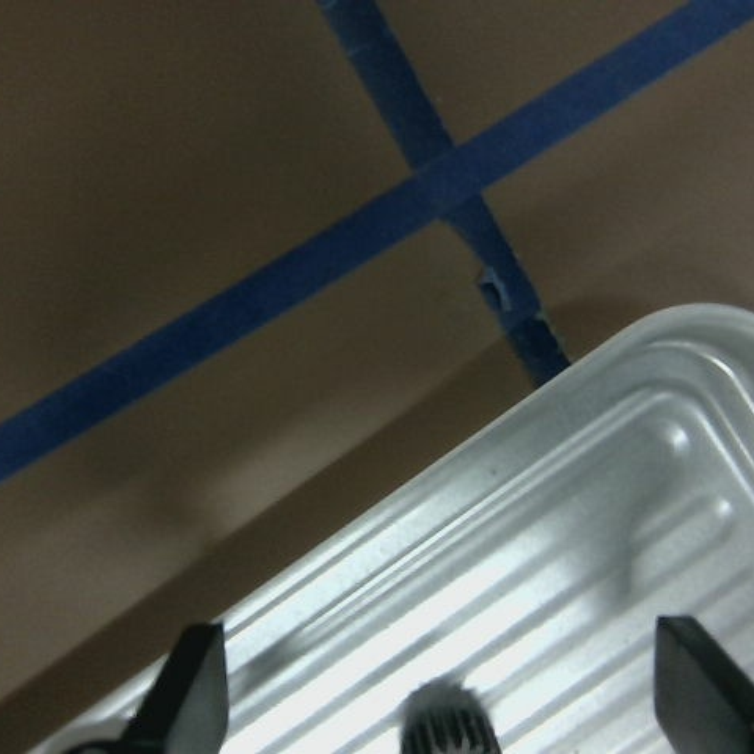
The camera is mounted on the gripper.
What is the lateral distance, with direction, from the gripper tips to the ribbed metal tray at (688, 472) (cm)? Round it.
right: 5 centimetres
What's the tool-frame vertical offset between the gripper's line and the ribbed metal tray (cm)? Round it.
up: 4 centimetres
What is the depth value of the ribbed metal tray (cm)? Round it.
16 centimetres
